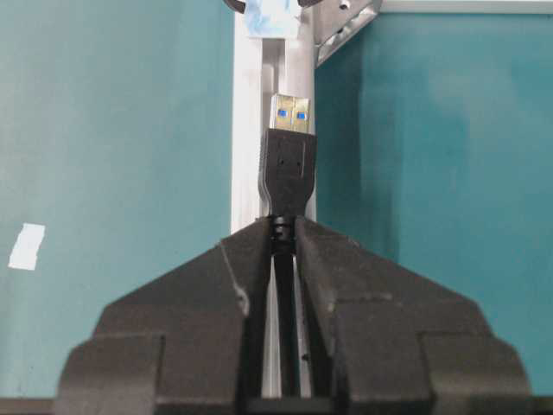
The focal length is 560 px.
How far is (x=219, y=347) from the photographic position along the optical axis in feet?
0.235

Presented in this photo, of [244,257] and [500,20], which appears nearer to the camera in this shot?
[244,257]

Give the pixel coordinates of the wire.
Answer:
[287, 169]

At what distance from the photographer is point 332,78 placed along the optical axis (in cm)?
23.1

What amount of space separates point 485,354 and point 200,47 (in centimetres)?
19.2

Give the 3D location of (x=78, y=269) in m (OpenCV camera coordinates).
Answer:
(-0.074, 0.020, 0.212)

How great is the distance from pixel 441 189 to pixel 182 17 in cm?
12.8

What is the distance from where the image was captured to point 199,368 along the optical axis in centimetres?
6.8

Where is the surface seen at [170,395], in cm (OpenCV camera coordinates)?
(-1.2, 2.1, 6.5)

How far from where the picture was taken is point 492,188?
220mm

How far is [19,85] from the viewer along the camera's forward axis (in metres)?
0.229

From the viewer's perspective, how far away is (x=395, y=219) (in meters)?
0.217

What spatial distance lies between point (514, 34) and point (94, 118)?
0.582 ft

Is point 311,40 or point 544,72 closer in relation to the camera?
point 311,40

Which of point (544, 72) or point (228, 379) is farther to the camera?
point (544, 72)

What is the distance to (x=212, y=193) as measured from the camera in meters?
0.219

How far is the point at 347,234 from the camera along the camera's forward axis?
0.709ft
